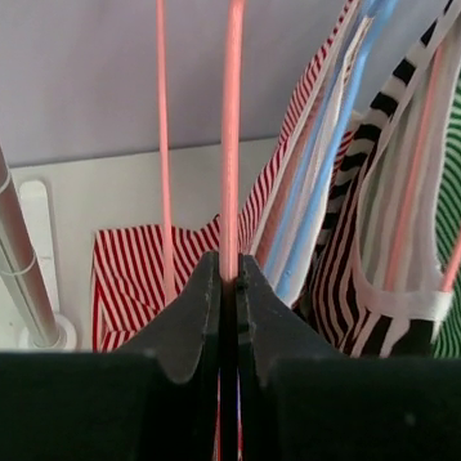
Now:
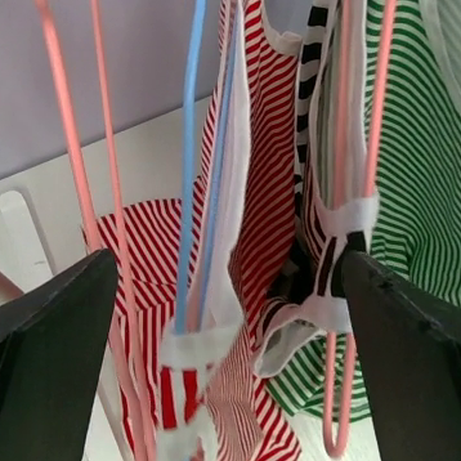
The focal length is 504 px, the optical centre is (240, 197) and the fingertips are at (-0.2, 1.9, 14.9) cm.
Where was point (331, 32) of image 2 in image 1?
[397, 123]
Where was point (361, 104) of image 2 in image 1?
[433, 201]
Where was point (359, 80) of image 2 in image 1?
[434, 178]
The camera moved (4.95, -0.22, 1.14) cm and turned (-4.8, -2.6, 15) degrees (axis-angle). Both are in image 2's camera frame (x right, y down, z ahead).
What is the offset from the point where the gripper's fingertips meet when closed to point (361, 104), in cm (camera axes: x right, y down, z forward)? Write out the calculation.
In image 1: (433, 201)
Lens distortion: small
Corrected for the turn = (433, 201) rotated by (4.8, 2.6, -15) degrees = (450, 104)
Disparity in x = 450 − 361 = 89 px
Pixels from centre = 450 − 240 = 210 px
Depth = (focal length × move right − pixels from centre × move ahead) / disparity = (504 × 4.95 − 210 × 1.14) / 89 = (2494.8 − 239.4) / 89 = 2255.4 / 89 = 25.3 cm
Right of the camera = (x − centre x) × depth / focal length = (361 − 240) × 25.3 / 504 = 6.1 cm
Down from the camera = (y − centre y) × depth / focal length = (104 − 197) × 25.3 / 504 = -4.7 cm
From the fingertips = (right, down, depth) − fingertips = (6.1, -4.7, 25.3) − (-0.2, 1.9, 14.9) = (6.3, -6.6, 10.4) cm
Between the fingers? no
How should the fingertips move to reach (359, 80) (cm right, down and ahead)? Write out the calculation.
In image 1: (434, 178)
Lens distortion: small
Corrected for the turn = (434, 178) rotated by (4.8, 2.6, -15) degrees = (445, 81)
Disparity in x = 445 − 359 = 86 px
Pixels from centre = 445 − 240 = 205 px
Depth = (focal length × move right − pixels from centre × move ahead) / disparity = (504 × 4.95 − 205 × 1.14) / 86 = (2494.8 − 233.7) / 86 = 2261.1 / 86 = 26.3 cm
Right of the camera = (x − centre x) × depth / focal length = (359 − 240) × 26.3 / 504 = 6.2 cm
Down from the camera = (y − centre y) × depth / focal length = (80 − 197) × 26.3 / 504 = -6.1 cm
From the fingertips = (right, down, depth) − fingertips = (6.2, -6.1, 26.3) − (-0.2, 1.9, 14.9) = (6.4, -8.0, 11.4) cm
Between the fingers? no
